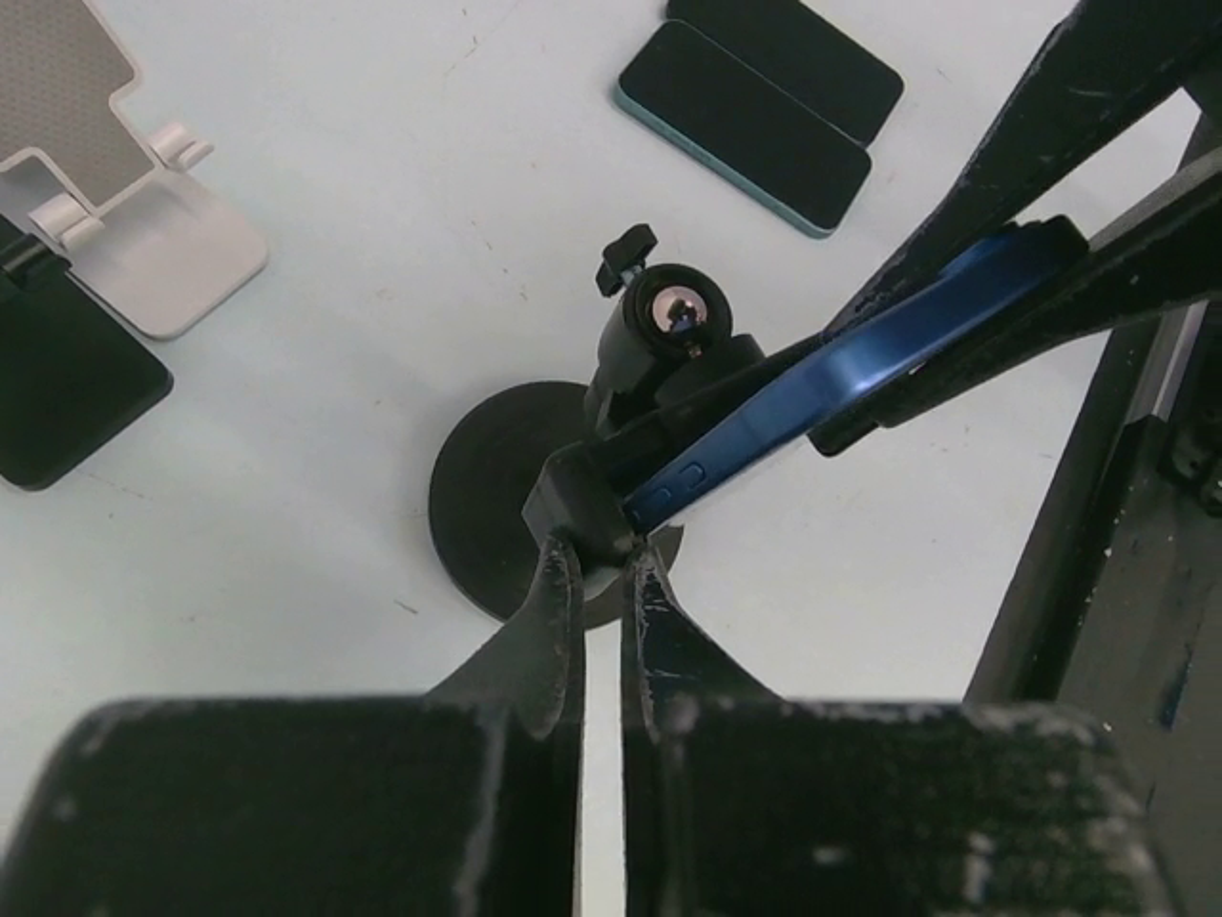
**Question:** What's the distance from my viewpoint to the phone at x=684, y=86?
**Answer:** ~416 millimetres

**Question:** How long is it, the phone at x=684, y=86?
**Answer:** ~146 millimetres

